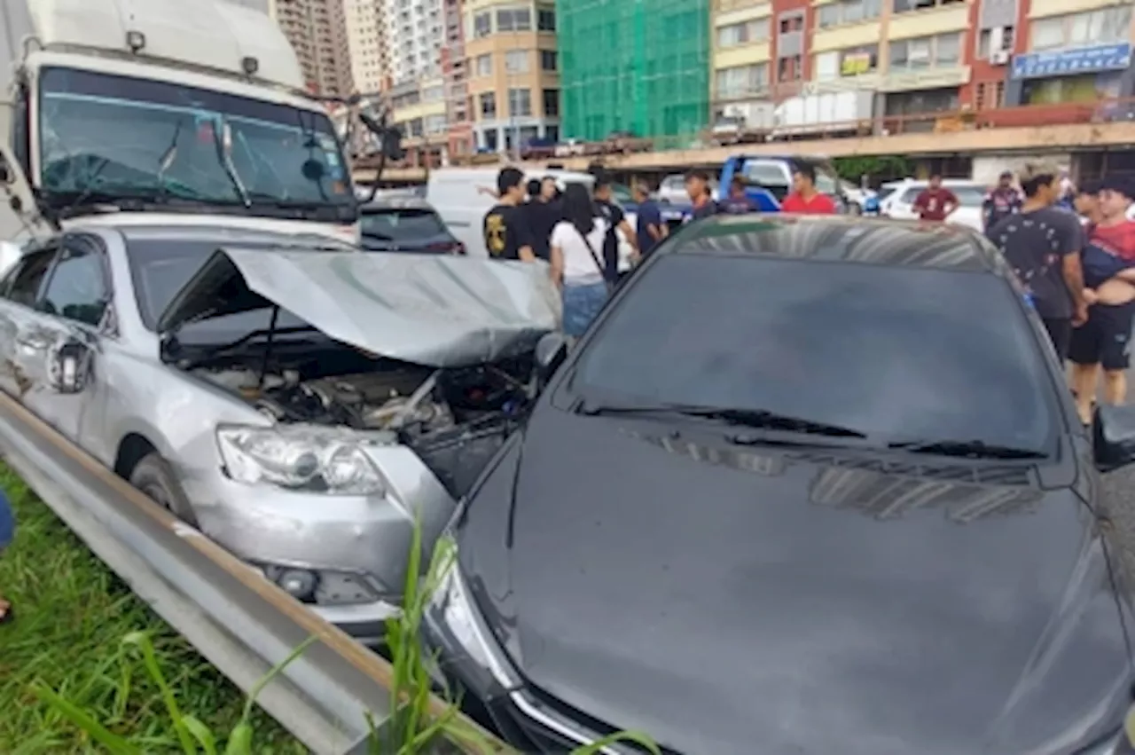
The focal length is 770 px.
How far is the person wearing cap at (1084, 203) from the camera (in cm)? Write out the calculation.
Endpoints: (1086, 183), (1084, 225)
Physical size ≈ 27.8 cm
Apparent size = √((1086 - 1084)² + (225 - 183)²) = 42 px
Depth = focal length × physical size / apparent size = 770 × 27.8 / 42 = 509.7 cm
